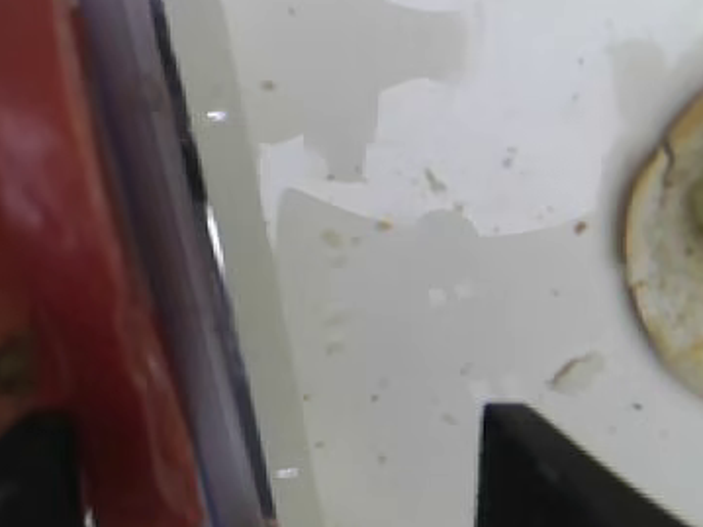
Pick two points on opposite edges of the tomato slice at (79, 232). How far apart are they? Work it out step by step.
True size: about 1.3 cm
Edges: (12, 250), (118, 222)
Apparent size = sqrt((118 - 12)^2 + (250 - 222)^2) = 110 px
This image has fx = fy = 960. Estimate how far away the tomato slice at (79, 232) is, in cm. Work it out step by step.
Depth = focal length * true size / apparent size = 960 * 1.3 / 110 = 11.3 cm
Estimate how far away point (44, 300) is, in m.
0.117
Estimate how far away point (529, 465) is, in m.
0.098
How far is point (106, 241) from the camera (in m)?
0.116
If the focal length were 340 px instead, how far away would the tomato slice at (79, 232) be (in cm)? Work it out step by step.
Depth = focal length * true size / apparent size = 340 * 1.3 / 110 = 4.0 cm
